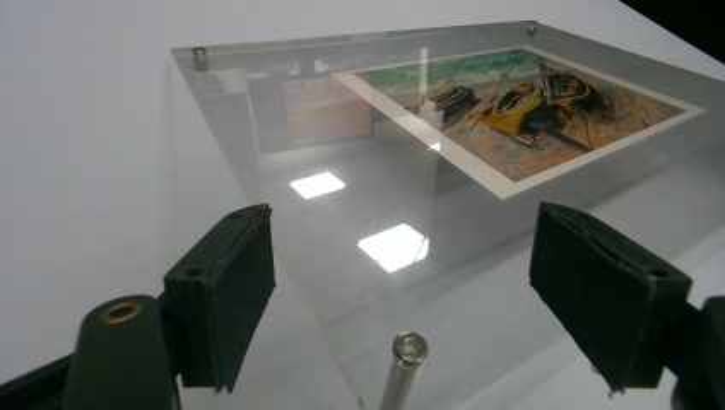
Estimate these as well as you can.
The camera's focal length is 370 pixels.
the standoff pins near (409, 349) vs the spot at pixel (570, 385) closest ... the standoff pins near (409, 349)
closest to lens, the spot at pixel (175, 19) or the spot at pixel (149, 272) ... the spot at pixel (149, 272)
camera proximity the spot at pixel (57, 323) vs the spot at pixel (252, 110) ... the spot at pixel (57, 323)
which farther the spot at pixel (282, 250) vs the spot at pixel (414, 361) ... the spot at pixel (282, 250)
